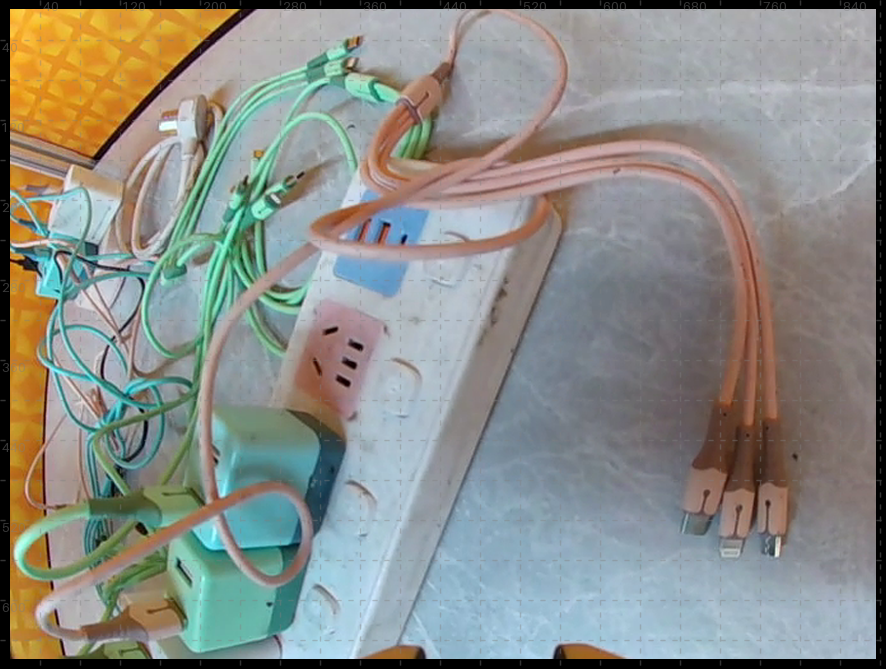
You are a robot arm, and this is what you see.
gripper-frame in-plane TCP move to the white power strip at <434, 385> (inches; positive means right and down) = (-0.7, -0.5)
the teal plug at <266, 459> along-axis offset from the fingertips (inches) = 2.5
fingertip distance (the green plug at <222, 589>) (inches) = 4.1
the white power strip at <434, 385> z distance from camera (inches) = 6.1
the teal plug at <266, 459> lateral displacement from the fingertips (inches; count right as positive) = -2.7
